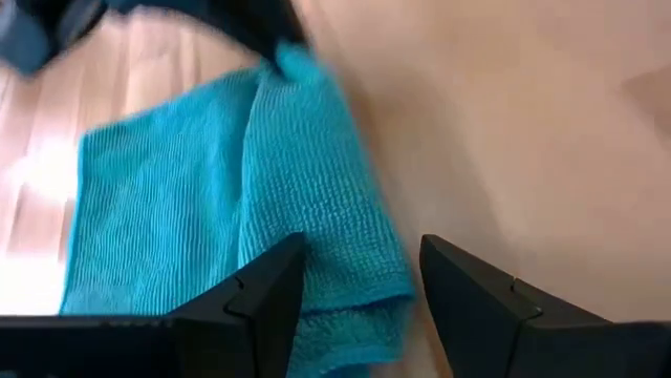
### How far into the scene is the point at (273, 175), counting from the camera?
12.7 centimeters.

### If you measured from the camera, would the point at (171, 83) or the point at (475, 312) be closer?
The point at (475, 312).

### Is the point at (485, 88) less than 8.1 centimeters away from where the picture was taken? (yes/no)
No.

### The point at (406, 66) — depth?
14.4 centimeters.

### Which is farther from the spot the photo was taken from, the point at (117, 295) or the point at (510, 145)?
The point at (117, 295).

### Roughly how far is the point at (475, 312) from the point at (485, 88) in the actual scene?
8.8 centimeters.

